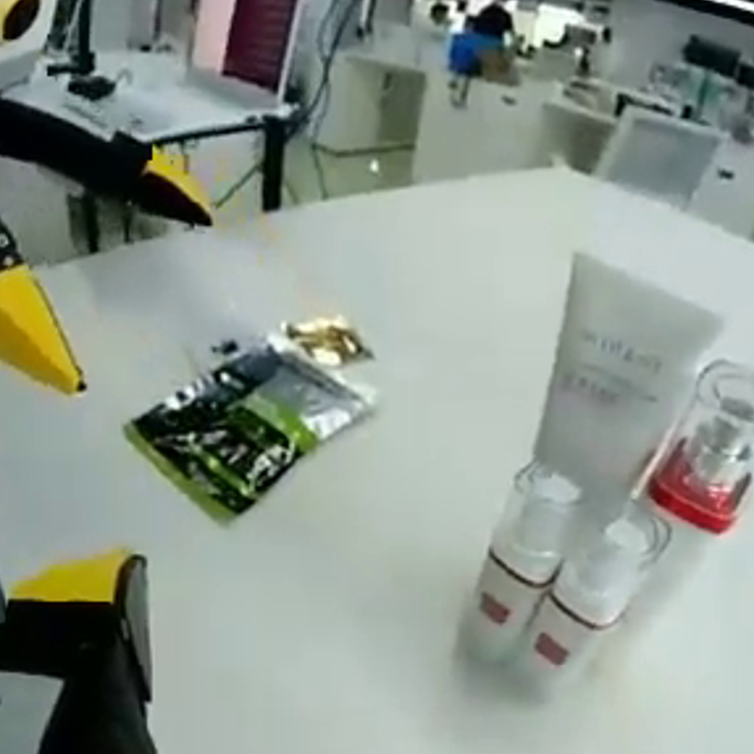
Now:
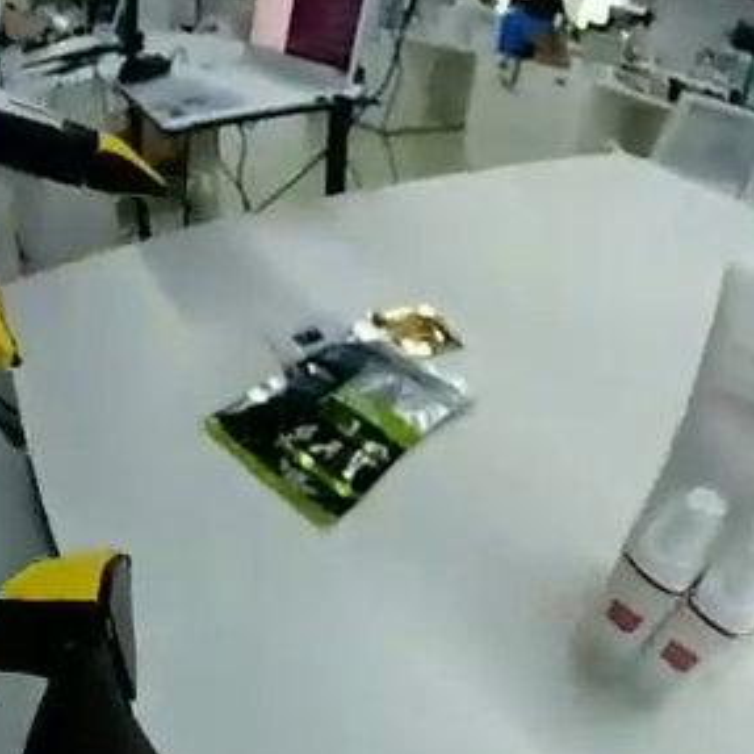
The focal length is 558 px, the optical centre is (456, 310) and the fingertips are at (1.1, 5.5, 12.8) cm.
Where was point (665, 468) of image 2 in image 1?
[532, 461]
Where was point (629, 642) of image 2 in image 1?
[503, 635]
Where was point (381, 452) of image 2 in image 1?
[283, 455]
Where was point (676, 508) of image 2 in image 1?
[528, 497]
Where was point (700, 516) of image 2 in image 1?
[549, 505]
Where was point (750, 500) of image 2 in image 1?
[606, 491]
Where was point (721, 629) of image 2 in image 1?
[581, 620]
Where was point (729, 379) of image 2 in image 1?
[581, 368]
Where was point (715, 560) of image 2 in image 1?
[570, 552]
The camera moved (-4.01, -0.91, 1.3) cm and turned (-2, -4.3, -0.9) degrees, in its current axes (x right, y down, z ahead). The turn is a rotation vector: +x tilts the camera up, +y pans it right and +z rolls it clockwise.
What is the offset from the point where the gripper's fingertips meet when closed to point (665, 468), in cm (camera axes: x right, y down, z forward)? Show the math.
In image 1: (532, 461)
Lens distortion: too large to triangulate
Depth: about 22.6 cm
Right of the camera: about 9.2 cm
Down from the camera: about 6.9 cm
From the fingertips = (right, down, depth) - fingertips = (9.2, 6.9, 22.6) - (1.1, 5.5, 12.8) = (8.1, 1.4, 9.8) cm
Between the fingers? no
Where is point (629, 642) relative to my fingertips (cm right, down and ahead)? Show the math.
In image 1: (503, 635)
Lens distortion: too large to triangulate
Depth: about 20.1 cm
Right of the camera: about 7.4 cm
Down from the camera: about 14.3 cm
From the fingertips = (right, down, depth) - fingertips = (7.4, 14.3, 20.1) - (1.1, 5.5, 12.8) = (6.3, 8.8, 7.3) cm
Between the fingers? no
